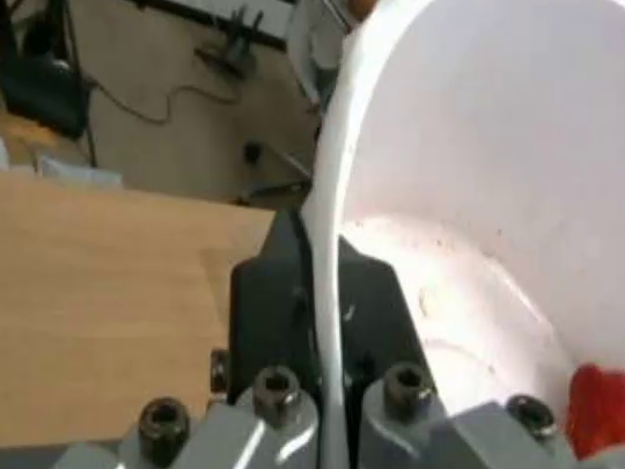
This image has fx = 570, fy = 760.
**Question:** camera to the surface at x=405, y=17 distance pls
(in centimeters) Answer in JSON.
**Answer:** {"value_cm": 15.1}

**Question:** Can you tell how far the surface at x=278, y=175 is from the camera, in centimeters? Answer in JSON.
**Answer:** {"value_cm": 258.4}

**Question:** Find the depth of the surface at x=438, y=42. (in centimeters) Answer in JSON.
**Answer:** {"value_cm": 18.5}

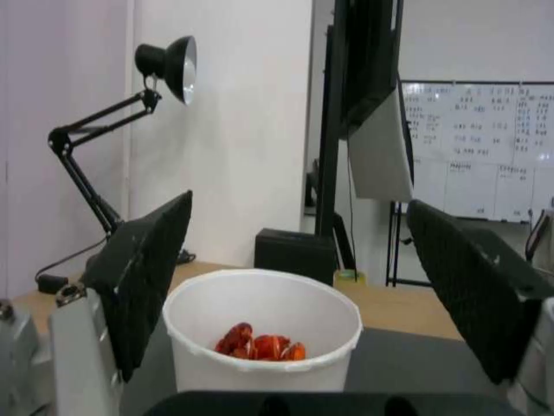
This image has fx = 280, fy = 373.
**Question:** camera to the surface at x=414, y=137 distance pls
(in centimeters) Answer in JSON.
**Answer:** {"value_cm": 265.6}

**Question:** Can you tell how far the surface at x=350, y=318 is from the camera, in centimeters? Answer in JSON.
**Answer:** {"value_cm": 34.7}

**Question:** Find the depth of the surface at x=285, y=74. (in centimeters) Answer in JSON.
**Answer:** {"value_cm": 81.3}

